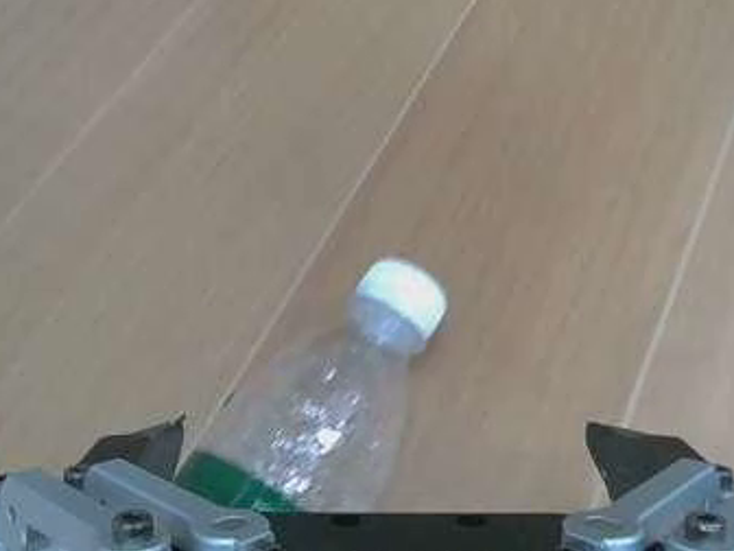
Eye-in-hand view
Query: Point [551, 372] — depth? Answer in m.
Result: 0.331 meters
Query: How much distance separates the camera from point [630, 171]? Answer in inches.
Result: 14.9 inches
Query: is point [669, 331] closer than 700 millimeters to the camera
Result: yes
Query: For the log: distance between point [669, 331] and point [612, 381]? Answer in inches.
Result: 1.3 inches
